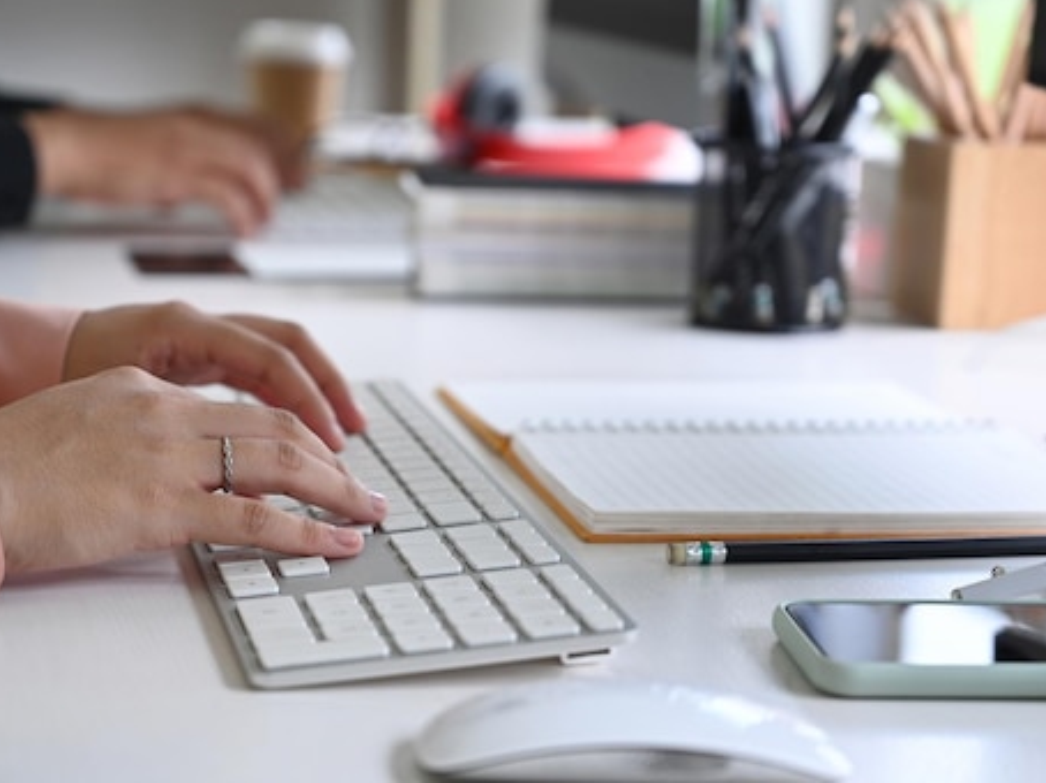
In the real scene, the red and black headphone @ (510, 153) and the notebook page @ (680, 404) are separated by 0.658 m, point to point.
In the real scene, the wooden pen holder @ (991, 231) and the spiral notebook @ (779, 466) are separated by 0.385 m, point to point.
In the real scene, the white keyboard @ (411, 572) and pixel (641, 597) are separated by 0.077 m, point to point.
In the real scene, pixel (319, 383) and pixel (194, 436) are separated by 0.186 m, point to point.
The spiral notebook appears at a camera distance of 1.133 m.
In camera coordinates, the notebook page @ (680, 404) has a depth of 1.260 m.
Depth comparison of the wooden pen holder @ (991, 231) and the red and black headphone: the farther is the red and black headphone.
